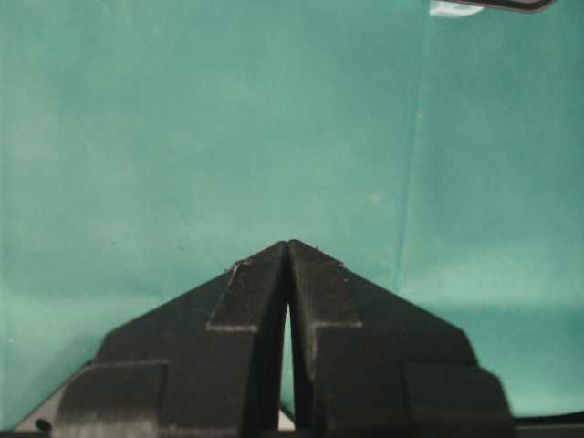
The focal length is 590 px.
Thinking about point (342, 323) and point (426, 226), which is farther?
point (426, 226)

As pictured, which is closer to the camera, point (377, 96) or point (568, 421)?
point (377, 96)

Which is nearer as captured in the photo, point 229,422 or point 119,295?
point 229,422

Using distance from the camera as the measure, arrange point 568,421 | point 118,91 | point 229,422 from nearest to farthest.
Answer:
1. point 229,422
2. point 118,91
3. point 568,421

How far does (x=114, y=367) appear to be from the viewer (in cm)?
7.5

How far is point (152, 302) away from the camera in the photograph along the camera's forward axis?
0.353 metres

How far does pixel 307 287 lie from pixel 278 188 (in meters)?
0.248

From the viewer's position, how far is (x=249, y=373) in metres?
0.075

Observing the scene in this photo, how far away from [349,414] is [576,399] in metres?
0.399

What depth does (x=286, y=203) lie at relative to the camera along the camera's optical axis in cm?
35.3

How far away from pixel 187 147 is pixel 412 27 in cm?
14.6

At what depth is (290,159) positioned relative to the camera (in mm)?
347

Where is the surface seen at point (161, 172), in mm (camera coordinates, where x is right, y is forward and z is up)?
(-73, 338, 32)

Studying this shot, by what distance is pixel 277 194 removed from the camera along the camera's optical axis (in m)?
0.351

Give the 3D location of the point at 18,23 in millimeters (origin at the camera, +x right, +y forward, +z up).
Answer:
(-141, 310, 107)

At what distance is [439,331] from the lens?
0.085 meters

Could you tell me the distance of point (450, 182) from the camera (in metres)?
0.362

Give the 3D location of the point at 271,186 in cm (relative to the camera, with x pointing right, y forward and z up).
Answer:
(-1.0, 34.9, 2.4)

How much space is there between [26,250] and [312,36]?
0.664 ft

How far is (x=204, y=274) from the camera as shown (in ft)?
1.161

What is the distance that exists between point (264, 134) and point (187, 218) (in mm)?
66

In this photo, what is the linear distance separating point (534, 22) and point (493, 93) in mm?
47

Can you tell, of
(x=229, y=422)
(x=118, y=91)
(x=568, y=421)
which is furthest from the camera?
(x=568, y=421)
